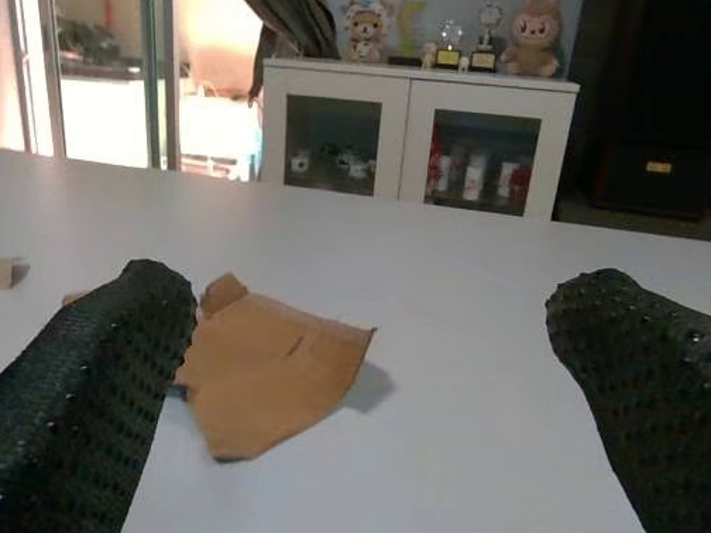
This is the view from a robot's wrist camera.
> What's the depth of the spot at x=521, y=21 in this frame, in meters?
1.294 m
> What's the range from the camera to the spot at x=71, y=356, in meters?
0.066 m
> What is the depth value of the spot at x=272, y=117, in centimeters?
126.5 cm
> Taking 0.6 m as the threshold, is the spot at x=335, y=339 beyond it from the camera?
no
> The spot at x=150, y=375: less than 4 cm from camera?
no
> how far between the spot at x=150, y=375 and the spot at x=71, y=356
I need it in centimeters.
1.9 cm
